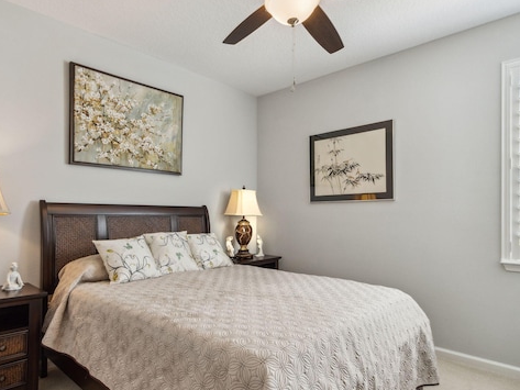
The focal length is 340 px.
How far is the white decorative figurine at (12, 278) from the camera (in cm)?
220.0
